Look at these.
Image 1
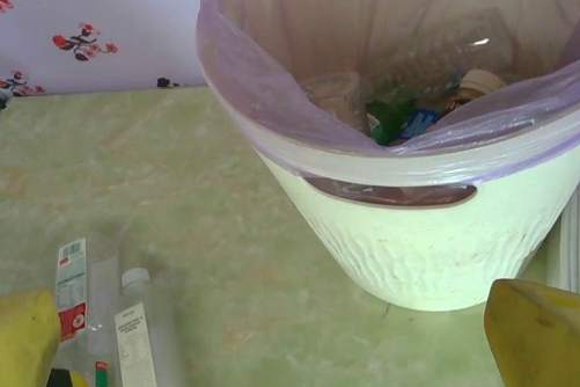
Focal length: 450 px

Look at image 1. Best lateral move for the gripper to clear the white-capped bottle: right.
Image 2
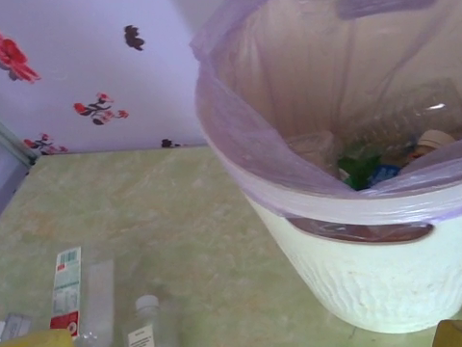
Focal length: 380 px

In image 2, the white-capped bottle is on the left.
